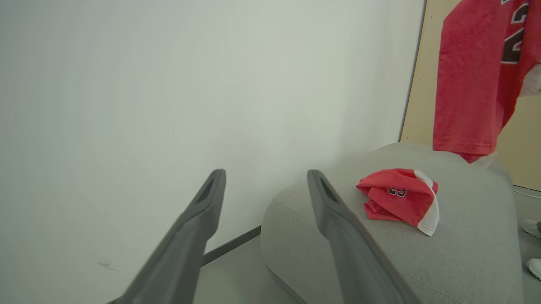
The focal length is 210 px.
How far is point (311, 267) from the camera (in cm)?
52.1
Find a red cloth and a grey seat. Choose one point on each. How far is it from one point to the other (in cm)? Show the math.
Red cloth: at (400, 189), depth ~ 44.8 cm
Grey seat: at (459, 267), depth ~ 36.5 cm
Offset across the image ~ 15.3 cm
Depth offset = 44.8 - 36.5 = 8.3 cm
Total distance = sqrt(offset across the image**2 + depth offset**2) = sqrt(15.3**2 + 8.3**2) = 17.4 cm
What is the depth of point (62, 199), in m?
0.503
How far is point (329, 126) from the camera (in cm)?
115.7
